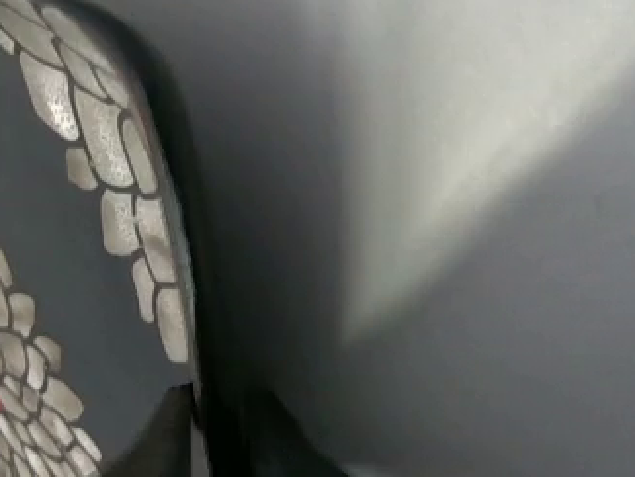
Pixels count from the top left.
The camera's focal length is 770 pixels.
(1) does the camera sit more than 65 mm from the spot at (169,151)
Yes or no?
Solution: yes
(2) Please tell me whether the spot at (153,358) or the spot at (471,476) is farther from the camera.
Solution: The spot at (153,358) is farther.
(3) In the actual world, the spot at (253,419) is how far from the spot at (30,159)? No need to be exact.
Solution: Just about 76 mm.
(4) Please report the distance between the lens and the spot at (553,223). No need to be exact.
Solution: The camera is 98 mm from the spot at (553,223).
(5) Camera distance of the spot at (30,159)? No need to be exact.
Solution: About 158 mm.
(6) Determine the distance from the spot at (471,476) to the spot at (153,358). No need to be exact.
Solution: Approximately 71 mm.
